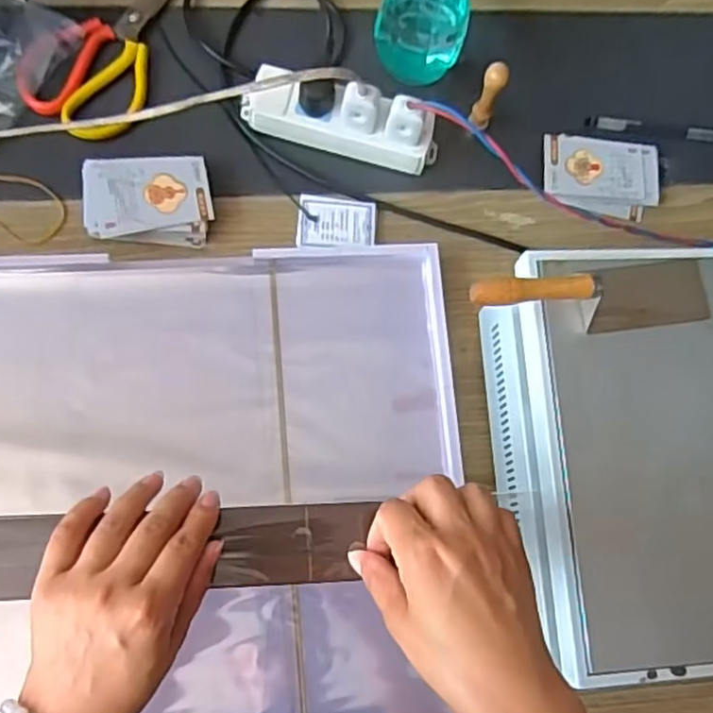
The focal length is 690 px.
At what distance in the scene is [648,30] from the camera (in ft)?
2.51

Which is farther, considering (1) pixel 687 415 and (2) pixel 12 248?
(2) pixel 12 248

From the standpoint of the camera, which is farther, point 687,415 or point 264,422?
point 264,422

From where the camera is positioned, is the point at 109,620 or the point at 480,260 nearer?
the point at 109,620

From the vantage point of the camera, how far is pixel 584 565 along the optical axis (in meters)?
0.47

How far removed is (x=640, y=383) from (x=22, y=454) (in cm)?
50.0

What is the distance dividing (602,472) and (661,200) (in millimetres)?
347

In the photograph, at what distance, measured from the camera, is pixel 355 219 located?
67.2 cm

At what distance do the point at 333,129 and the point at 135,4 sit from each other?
229 mm

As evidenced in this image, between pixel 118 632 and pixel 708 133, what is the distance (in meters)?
0.73

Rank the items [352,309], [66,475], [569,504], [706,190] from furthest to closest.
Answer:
[706,190] → [352,309] → [66,475] → [569,504]

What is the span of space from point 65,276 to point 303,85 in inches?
10.64

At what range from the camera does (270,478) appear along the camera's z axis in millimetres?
588

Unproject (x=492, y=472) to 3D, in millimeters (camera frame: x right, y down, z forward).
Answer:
(121, 106, 607)

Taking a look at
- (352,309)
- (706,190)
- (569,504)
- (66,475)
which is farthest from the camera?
(706,190)

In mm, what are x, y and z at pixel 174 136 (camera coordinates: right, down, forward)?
(-169, -197, 671)

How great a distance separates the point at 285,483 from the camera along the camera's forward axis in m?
0.59

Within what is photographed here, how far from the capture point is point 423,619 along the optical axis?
311mm

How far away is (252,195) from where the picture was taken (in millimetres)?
676

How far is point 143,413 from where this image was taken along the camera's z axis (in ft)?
1.98

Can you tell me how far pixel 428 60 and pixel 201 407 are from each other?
1.260ft

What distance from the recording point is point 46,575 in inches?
13.23

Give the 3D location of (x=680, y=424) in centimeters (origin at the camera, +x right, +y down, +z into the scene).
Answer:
(24.0, 5.3, 51.3)
